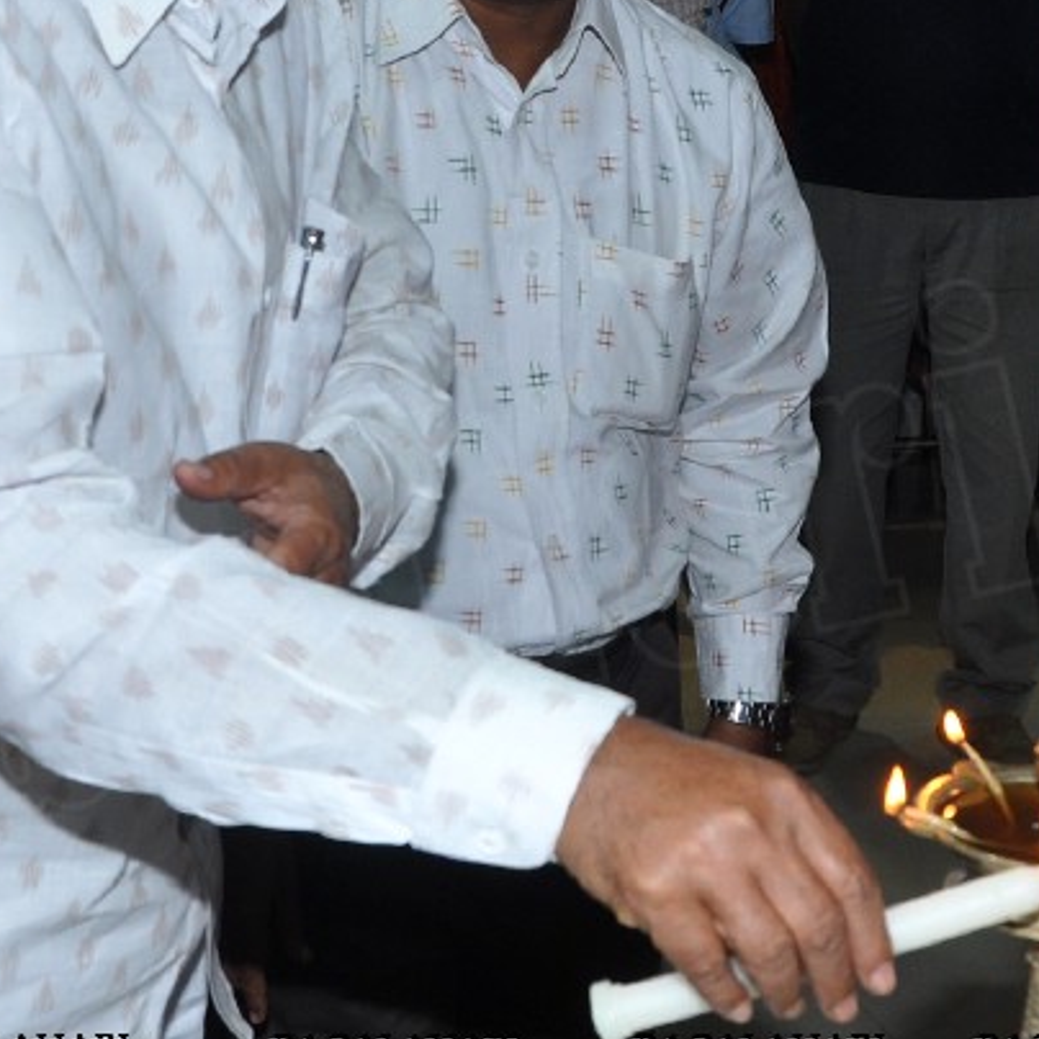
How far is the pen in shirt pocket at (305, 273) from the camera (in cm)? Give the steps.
Endpoints: (308, 224), (295, 320)
Actual size ≈ 7.0 cm
Size in the image = sqrt((308 - 295)^2 + (320 - 224)^2) = 97 px
Focal length ≈ 2360 px
Distance = focal length * actual size / size in the image = 2360 * 7.0 / 97 = 170.3 cm
